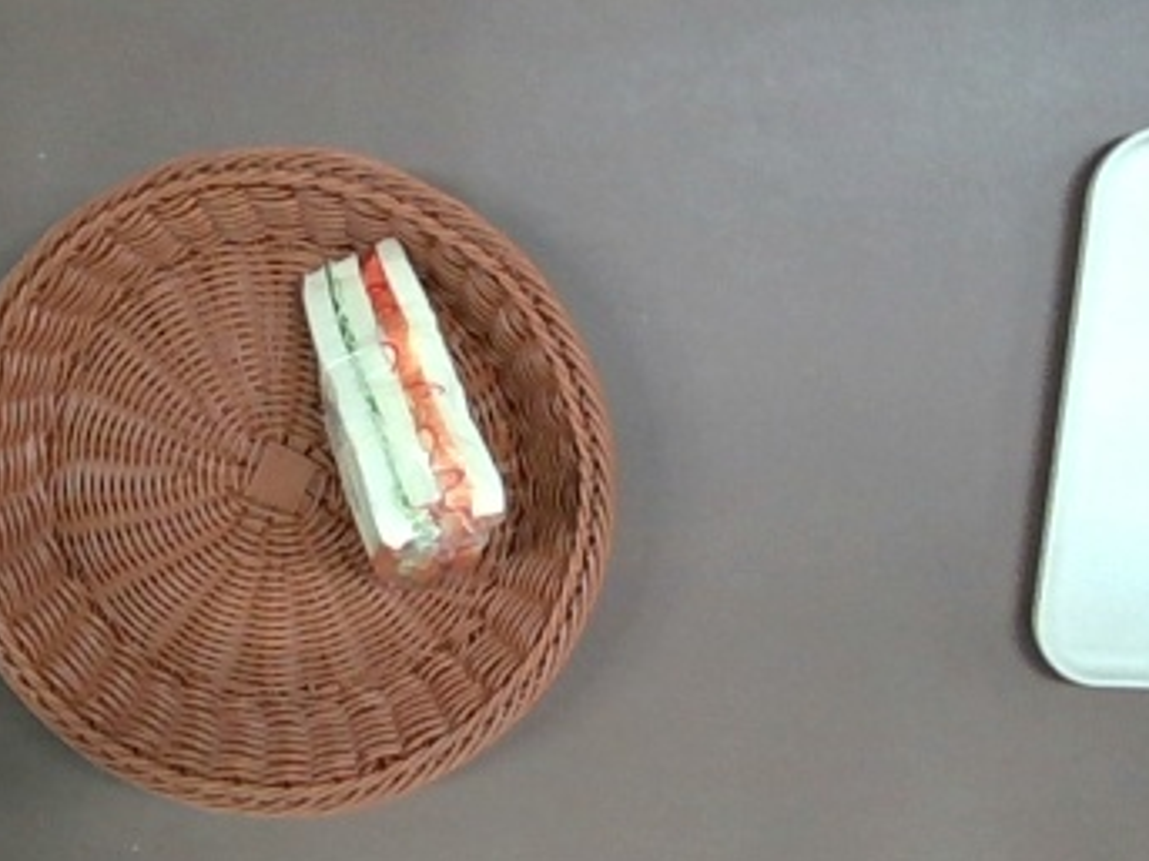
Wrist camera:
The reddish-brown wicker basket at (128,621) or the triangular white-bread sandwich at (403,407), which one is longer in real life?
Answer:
The reddish-brown wicker basket
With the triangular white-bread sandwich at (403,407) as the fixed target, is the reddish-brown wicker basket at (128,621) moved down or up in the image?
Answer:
Up
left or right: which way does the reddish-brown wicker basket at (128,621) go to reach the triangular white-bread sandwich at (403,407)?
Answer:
Right
